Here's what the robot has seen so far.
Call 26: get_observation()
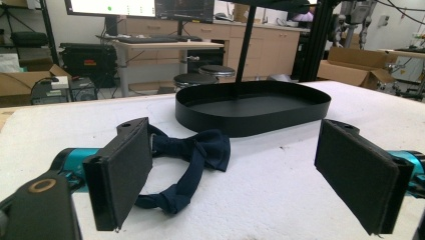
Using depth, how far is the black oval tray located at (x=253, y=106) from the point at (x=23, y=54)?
~9.6 ft
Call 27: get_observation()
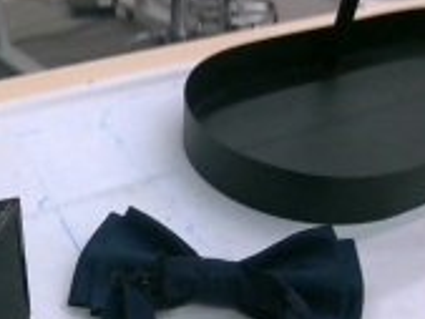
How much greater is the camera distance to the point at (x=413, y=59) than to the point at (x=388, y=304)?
~0.7 ft
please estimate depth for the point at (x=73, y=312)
~0.7 ft
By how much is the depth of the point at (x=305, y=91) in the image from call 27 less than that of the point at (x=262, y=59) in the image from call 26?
9.7 ft
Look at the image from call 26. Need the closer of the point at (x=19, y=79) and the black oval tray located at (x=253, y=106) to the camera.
the black oval tray located at (x=253, y=106)
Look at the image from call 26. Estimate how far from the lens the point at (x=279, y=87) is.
~1.6 ft
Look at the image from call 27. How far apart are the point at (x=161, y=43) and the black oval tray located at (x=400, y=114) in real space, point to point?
~5.3 ft
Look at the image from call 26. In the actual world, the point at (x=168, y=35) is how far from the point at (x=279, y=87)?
~5.4 ft
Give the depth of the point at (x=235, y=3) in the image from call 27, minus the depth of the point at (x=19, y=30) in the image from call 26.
-1.1 ft
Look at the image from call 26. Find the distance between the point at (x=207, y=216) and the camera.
~0.5 ft
